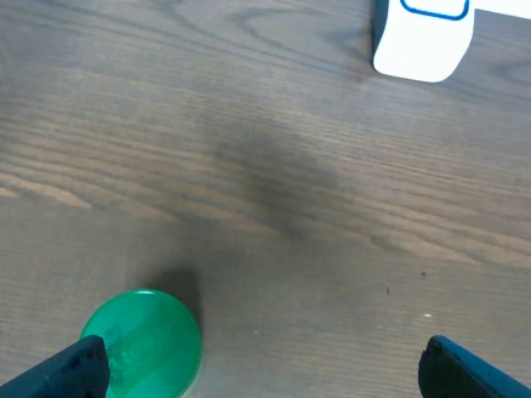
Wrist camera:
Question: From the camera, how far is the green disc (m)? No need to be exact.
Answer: 0.21

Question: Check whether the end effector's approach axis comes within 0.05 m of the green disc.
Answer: no

